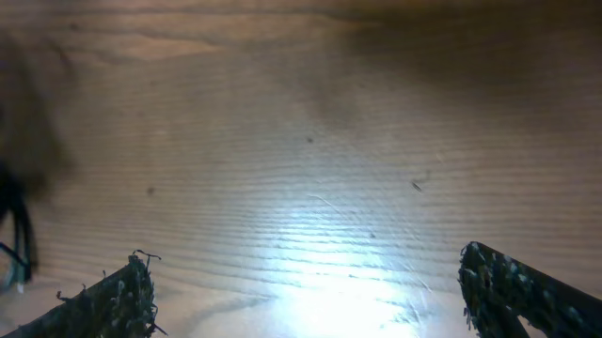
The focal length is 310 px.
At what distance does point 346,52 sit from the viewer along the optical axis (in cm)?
18.4

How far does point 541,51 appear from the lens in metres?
0.160

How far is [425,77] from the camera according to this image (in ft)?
0.576

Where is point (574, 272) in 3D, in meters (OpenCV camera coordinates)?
(0.156, 0.060, 0.171)

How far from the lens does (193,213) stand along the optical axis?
8.96 inches

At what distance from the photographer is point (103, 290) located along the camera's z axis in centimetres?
7.5

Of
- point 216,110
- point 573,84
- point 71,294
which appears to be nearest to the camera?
point 573,84

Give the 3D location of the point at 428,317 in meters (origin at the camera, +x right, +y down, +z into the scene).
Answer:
(0.084, 0.097, 0.195)

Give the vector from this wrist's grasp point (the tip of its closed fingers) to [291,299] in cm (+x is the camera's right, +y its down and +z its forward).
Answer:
(-0.5, 6.0, 12.3)

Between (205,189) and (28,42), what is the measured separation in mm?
189

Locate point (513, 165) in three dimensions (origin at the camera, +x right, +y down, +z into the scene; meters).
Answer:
(0.122, -0.001, 0.171)

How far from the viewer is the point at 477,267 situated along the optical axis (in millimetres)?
80

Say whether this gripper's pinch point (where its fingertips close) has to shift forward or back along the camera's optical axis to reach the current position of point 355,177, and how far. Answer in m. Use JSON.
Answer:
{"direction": "forward", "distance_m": 0.099}

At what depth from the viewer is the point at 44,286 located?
0.278 metres

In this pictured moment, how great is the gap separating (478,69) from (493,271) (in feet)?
0.443

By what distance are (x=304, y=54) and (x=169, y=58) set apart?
0.319 ft

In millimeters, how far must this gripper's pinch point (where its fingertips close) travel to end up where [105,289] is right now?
52

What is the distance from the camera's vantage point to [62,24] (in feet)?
0.760

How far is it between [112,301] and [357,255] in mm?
154

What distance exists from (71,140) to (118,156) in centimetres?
4.7

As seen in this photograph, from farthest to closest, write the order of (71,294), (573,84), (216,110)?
(71,294), (216,110), (573,84)

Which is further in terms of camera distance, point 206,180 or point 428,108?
point 206,180

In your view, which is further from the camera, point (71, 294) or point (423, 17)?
point (71, 294)

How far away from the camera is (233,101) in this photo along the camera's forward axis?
0.678ft

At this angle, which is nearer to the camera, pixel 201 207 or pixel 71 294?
pixel 201 207

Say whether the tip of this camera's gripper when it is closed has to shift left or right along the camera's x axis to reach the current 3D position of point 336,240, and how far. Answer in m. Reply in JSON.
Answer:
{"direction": "right", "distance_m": 0.025}

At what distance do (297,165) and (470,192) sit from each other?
0.347 feet
